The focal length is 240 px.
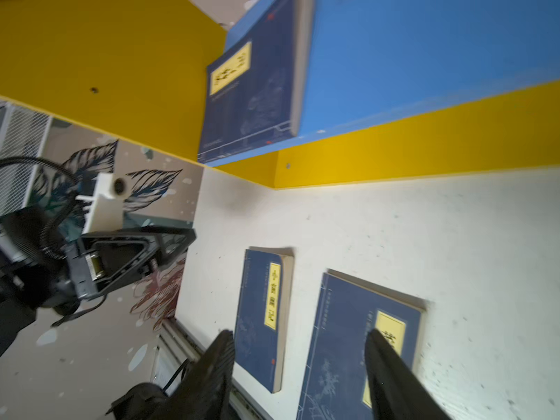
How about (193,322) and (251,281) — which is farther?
(193,322)

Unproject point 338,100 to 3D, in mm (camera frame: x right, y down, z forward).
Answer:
(46, -79, 178)

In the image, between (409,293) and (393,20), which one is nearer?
(393,20)

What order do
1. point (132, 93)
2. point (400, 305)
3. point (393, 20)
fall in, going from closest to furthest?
point (393, 20), point (400, 305), point (132, 93)

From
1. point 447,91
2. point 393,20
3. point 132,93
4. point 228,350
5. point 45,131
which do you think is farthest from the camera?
point 45,131

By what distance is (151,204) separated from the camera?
2.268 feet

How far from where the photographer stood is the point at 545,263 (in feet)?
0.565

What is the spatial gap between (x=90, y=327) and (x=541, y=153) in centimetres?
86.7

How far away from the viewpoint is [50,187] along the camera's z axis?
22.36 inches

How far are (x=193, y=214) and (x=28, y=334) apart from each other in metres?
0.410

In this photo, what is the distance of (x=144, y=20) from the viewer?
295 millimetres

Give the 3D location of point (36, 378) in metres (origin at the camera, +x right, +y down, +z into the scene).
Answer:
(-0.526, 0.342, 0.570)

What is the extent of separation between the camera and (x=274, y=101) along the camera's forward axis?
0.222 metres

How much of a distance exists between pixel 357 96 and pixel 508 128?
0.153 meters

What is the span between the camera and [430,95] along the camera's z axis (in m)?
0.126

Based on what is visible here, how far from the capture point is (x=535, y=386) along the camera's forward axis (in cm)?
16.6

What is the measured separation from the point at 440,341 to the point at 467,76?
0.217 m

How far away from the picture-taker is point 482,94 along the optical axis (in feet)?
0.369

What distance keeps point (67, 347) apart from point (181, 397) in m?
0.750

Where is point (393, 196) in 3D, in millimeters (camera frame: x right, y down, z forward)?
(139, -15, 275)

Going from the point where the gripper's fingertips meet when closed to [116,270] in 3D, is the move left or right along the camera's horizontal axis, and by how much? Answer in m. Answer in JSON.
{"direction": "left", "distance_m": 0.193}

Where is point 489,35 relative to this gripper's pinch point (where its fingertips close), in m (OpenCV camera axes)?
(0.098, -0.131, 0.014)

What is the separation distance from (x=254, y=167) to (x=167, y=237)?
166 mm

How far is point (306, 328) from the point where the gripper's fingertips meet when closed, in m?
0.269

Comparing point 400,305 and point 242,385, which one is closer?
point 400,305

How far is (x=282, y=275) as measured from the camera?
366 millimetres

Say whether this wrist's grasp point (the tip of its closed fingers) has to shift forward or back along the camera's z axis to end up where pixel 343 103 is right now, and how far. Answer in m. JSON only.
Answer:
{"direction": "forward", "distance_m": 0.079}
